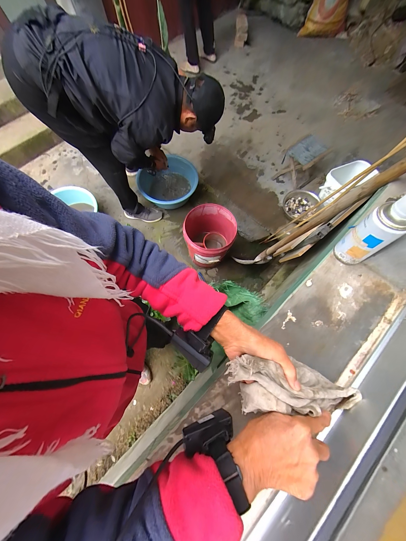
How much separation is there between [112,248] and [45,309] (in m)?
0.100

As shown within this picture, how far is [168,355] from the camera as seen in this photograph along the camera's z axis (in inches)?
47.60

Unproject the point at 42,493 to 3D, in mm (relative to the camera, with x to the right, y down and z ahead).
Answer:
(-92, 128, 109)

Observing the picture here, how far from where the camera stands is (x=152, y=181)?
1448 millimetres

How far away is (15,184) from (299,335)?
451 mm

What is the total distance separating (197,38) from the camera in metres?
1.148

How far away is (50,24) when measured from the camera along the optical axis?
0.578 m

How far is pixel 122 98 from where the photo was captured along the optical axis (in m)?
0.681

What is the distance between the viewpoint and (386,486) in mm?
302

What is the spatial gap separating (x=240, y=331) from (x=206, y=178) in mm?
1570

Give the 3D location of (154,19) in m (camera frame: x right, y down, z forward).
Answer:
(-0.253, -1.325, 1.006)

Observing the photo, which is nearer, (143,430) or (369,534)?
(369,534)

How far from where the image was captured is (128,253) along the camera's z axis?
0.898 feet

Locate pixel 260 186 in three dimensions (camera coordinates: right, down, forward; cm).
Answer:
(43.6, -63.6, 145.2)

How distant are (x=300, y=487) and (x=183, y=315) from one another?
23.4 cm

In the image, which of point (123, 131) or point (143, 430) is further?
point (143, 430)

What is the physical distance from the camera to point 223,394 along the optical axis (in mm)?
348

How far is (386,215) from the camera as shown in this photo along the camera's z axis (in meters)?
0.298

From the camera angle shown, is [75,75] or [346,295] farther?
[75,75]

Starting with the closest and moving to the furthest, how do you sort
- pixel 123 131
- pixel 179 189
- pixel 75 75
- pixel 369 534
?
pixel 369 534 → pixel 75 75 → pixel 123 131 → pixel 179 189

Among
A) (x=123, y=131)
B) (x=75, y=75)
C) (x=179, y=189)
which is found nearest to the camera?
(x=75, y=75)

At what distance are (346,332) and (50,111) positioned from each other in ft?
3.756

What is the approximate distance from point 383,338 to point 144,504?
0.433 meters
